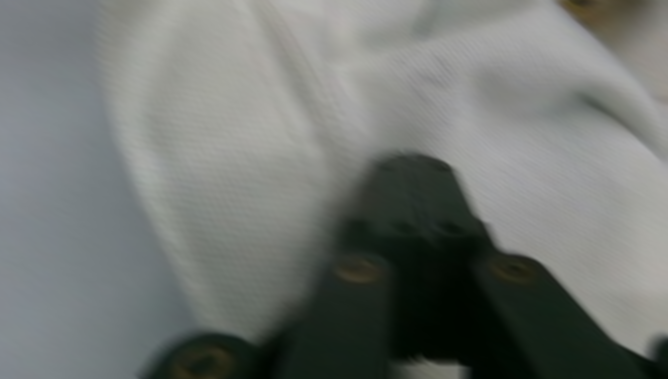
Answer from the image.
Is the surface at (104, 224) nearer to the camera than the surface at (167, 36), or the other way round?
The surface at (167, 36)
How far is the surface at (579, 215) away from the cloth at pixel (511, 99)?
Approx. 0.027 m
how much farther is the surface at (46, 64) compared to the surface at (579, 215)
Approx. 0.022 m
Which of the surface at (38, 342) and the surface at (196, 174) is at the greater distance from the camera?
The surface at (38, 342)
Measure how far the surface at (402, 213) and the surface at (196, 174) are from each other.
Approx. 0.034 m
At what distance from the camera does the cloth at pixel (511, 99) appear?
Approx. 0.093 m
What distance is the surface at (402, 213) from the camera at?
Approx. 0.078 m
